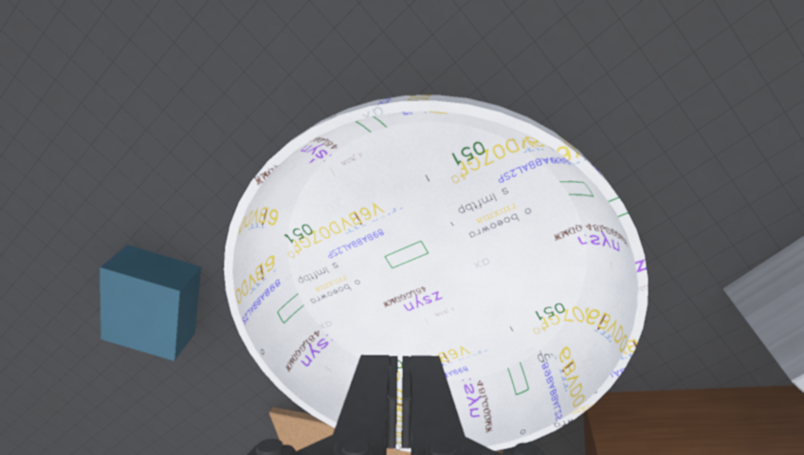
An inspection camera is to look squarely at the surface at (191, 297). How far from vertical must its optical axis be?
~90 deg
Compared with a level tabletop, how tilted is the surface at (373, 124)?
~49 deg
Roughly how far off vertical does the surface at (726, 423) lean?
~0 deg
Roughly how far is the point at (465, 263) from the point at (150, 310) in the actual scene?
~12.5 cm
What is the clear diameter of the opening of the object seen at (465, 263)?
~13.3 cm
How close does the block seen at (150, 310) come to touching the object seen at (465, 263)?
~2.8 cm
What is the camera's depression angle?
~62 deg
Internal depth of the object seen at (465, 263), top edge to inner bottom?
~2.7 cm
